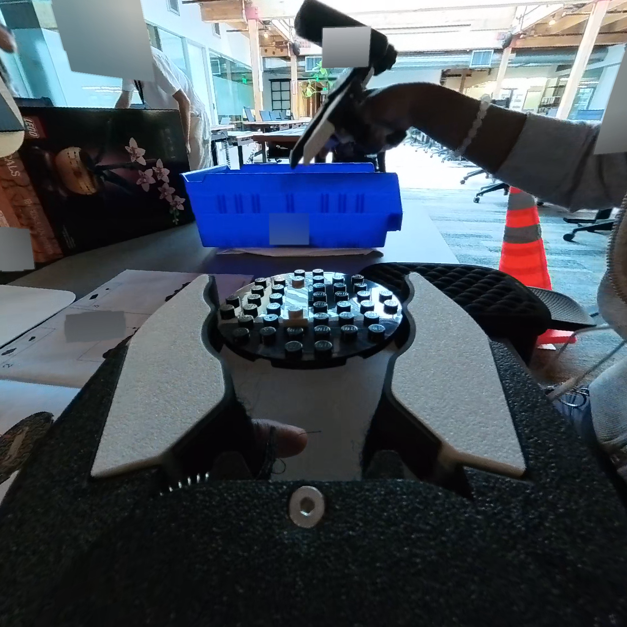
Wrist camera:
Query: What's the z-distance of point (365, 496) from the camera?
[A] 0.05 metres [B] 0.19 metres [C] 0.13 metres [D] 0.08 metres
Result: [A] 0.05 metres
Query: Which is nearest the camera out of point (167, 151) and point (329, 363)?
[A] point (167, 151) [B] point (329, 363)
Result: [B] point (329, 363)
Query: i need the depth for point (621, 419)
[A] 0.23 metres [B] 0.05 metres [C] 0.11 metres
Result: [A] 0.23 metres
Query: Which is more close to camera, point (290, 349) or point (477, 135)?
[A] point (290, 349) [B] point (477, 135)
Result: [A] point (290, 349)
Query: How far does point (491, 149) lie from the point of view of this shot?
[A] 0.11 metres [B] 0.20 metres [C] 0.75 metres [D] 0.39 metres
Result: [D] 0.39 metres
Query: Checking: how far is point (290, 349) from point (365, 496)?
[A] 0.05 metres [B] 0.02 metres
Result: [A] 0.05 metres
